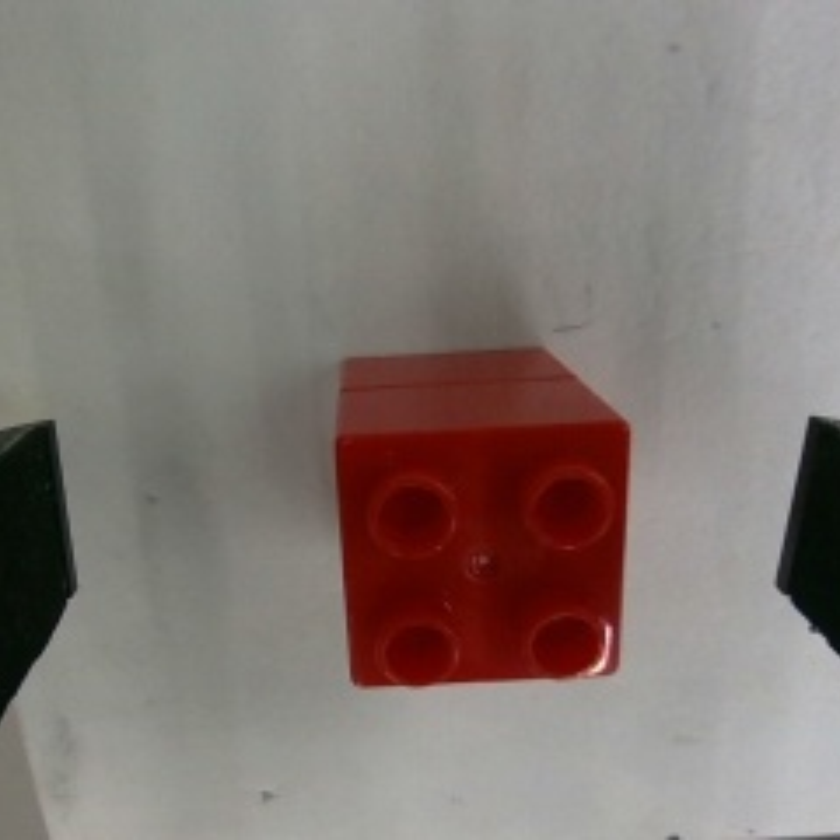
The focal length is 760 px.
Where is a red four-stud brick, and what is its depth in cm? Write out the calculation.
Position in the image: (477, 526)
Edge pixels: (341, 518), (624, 518)
Apparent size = 624 - 341 = 283 px
Physical size ≈ 3.0 cm
Depth = focal length × physical size / apparent size = 760 × 3.0 / 283 = 8.1 cm
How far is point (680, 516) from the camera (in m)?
0.13
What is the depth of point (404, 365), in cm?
11.1
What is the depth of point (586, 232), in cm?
11.2
